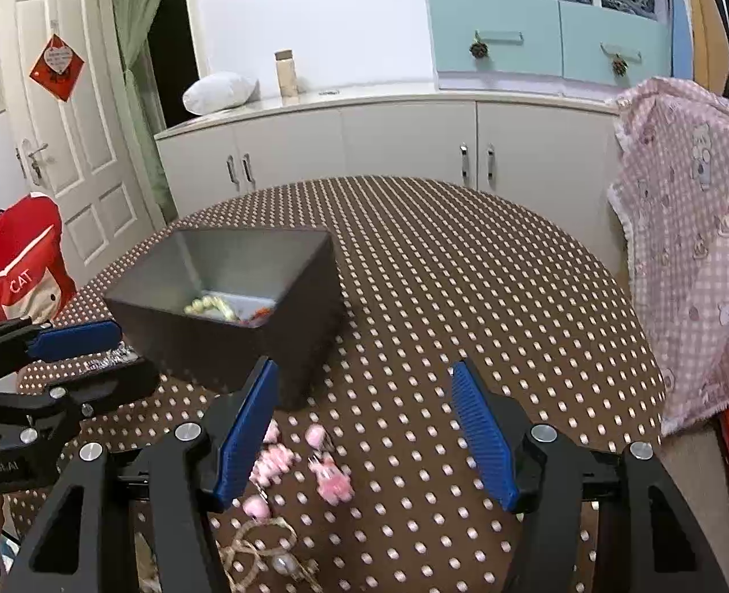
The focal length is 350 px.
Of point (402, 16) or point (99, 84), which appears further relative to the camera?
point (99, 84)

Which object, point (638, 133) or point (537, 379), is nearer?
point (537, 379)

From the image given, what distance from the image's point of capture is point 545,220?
326mm

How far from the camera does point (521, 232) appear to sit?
313 millimetres

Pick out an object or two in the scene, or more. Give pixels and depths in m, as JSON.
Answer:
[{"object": "pearl", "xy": [268, 550], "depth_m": 0.128}]

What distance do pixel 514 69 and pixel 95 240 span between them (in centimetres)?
209.8

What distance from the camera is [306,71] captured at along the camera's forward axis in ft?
4.054

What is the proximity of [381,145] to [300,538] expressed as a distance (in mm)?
944

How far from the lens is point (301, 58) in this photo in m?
1.201

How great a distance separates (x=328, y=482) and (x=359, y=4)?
57.43 inches

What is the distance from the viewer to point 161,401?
0.202 m

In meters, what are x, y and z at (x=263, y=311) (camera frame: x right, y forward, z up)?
(-0.074, 0.254, -0.011)

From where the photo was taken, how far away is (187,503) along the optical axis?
0.052 metres

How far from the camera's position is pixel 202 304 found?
0.273 m

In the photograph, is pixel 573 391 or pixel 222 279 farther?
pixel 222 279

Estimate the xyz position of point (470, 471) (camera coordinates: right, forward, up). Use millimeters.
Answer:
(51, 151, -85)

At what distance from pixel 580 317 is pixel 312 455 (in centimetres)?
19.3

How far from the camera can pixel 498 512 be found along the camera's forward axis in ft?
0.431
